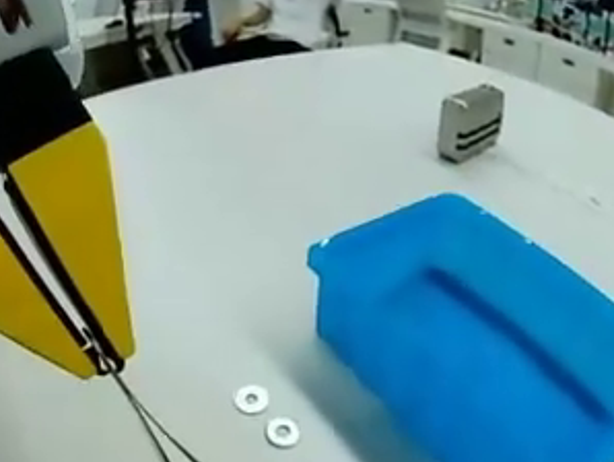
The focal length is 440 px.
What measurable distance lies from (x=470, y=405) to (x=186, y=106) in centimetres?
55.7

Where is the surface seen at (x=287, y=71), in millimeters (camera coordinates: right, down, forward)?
(-26, -296, 772)

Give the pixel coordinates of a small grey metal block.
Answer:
[472, 120]

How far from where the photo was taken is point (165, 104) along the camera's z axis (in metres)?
0.607

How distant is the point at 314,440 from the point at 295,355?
0.176 ft

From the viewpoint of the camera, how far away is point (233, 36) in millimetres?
2290

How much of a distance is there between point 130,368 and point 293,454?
0.101m

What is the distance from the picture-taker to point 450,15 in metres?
2.706

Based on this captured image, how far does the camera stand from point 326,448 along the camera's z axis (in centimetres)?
18.5

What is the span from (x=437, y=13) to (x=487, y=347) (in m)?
2.834

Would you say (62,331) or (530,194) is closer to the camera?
(62,331)

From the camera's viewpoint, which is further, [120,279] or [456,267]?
[456,267]

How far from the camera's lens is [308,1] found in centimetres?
214.6

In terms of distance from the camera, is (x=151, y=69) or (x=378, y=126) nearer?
(x=378, y=126)

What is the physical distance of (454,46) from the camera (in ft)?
9.273

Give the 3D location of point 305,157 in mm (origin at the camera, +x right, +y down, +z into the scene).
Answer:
(0, -75, 447)

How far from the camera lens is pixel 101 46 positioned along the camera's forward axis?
75.83 inches

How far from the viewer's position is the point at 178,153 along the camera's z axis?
450 millimetres

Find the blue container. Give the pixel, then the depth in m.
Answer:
(489, 353), 0.235 m
